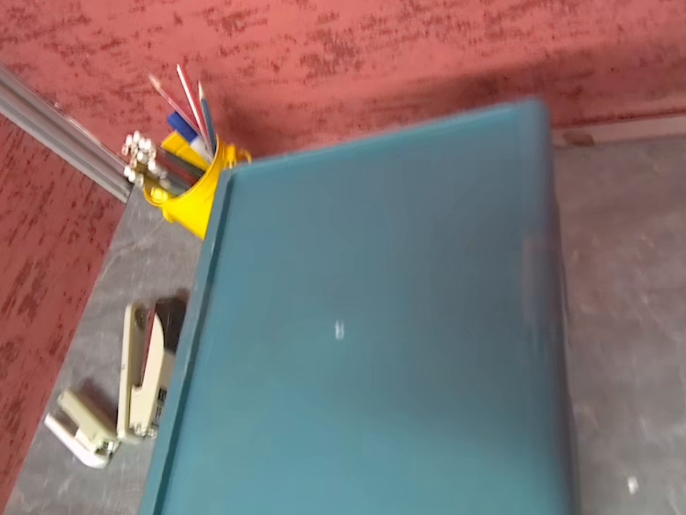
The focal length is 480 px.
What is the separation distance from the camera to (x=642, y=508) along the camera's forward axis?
0.305m

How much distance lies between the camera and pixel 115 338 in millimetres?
620

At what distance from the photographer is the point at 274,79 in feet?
1.774

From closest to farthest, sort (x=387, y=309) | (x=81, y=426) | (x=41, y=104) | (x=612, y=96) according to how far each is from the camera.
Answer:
(x=387, y=309) → (x=612, y=96) → (x=81, y=426) → (x=41, y=104)

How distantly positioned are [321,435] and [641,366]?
0.279m

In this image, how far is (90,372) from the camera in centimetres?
61.5

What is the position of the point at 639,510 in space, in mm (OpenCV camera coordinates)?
(207, 163, 305)

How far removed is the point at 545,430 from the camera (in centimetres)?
15.8

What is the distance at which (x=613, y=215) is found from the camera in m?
0.406

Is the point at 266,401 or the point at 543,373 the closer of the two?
the point at 543,373

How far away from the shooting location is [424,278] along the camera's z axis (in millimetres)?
207

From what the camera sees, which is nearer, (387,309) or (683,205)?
(387,309)

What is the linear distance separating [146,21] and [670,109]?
1.683 ft

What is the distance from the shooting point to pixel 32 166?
0.691 metres

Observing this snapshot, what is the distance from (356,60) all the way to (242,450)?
383mm

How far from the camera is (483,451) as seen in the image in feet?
0.540

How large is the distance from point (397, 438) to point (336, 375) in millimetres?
39

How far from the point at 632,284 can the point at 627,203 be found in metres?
0.072

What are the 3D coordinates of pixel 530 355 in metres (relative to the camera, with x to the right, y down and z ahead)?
(0.070, 0.034, 0.172)

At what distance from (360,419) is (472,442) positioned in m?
0.047

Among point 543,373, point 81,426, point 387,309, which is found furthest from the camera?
point 81,426

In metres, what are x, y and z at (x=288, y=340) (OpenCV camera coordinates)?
(-0.025, 0.037, 0.224)
